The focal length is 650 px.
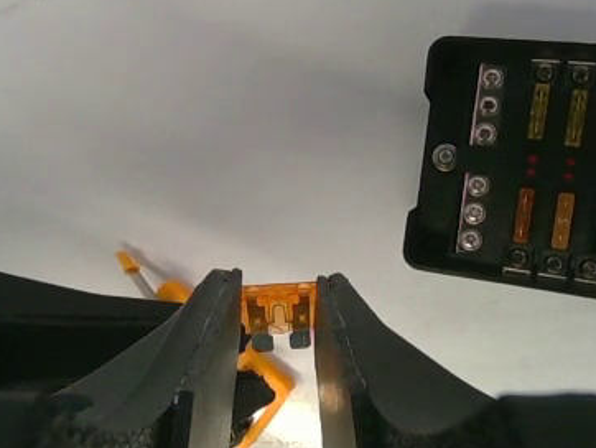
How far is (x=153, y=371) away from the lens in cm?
8.7

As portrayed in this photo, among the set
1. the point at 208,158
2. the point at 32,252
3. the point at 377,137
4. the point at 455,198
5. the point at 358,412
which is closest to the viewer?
the point at 358,412

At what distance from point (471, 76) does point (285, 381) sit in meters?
0.15

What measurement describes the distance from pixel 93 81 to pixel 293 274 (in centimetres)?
13.9

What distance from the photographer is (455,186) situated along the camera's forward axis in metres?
0.24

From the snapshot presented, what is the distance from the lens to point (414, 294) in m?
0.27

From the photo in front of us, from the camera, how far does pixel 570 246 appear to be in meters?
0.22

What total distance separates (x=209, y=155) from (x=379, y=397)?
23.2 cm

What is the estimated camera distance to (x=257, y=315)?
14.9cm

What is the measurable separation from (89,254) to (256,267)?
0.295 ft

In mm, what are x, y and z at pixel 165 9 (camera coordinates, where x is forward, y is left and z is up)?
(302, 63, 102)

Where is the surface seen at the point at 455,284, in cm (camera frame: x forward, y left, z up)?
(26.5, -6.4, -2.4)

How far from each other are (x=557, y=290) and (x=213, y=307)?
6.13 inches

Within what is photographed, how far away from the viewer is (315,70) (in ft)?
0.92

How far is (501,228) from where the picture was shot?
0.766 feet

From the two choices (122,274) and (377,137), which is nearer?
(377,137)

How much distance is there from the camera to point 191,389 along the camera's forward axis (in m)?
0.08

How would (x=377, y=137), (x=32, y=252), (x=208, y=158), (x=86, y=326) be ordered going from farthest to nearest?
(x=32, y=252) → (x=208, y=158) → (x=377, y=137) → (x=86, y=326)

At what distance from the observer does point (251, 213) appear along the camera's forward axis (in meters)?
0.29

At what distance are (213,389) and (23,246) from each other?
277 millimetres

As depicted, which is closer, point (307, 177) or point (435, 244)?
point (435, 244)

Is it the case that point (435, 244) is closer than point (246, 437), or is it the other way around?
point (435, 244)

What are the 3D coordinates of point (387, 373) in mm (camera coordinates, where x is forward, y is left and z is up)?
(87, -12, -20)
